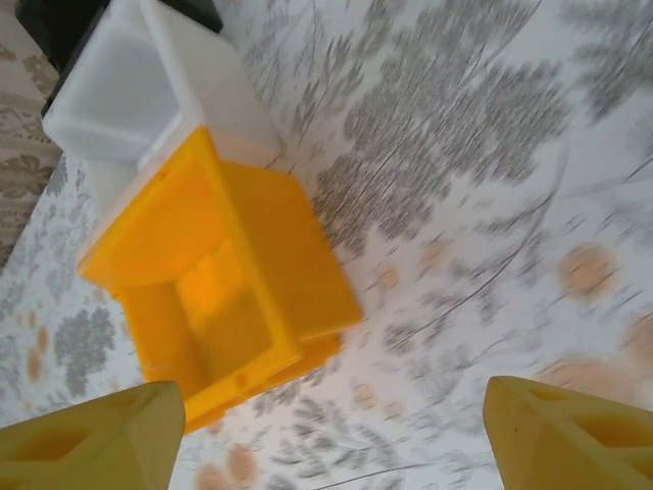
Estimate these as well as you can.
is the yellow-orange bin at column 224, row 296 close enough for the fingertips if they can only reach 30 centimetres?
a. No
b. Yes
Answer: b.
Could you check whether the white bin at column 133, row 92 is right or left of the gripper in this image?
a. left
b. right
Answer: a.
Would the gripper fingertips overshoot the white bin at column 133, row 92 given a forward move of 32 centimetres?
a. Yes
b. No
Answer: a.
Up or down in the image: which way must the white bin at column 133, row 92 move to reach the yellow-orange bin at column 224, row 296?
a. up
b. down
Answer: b.
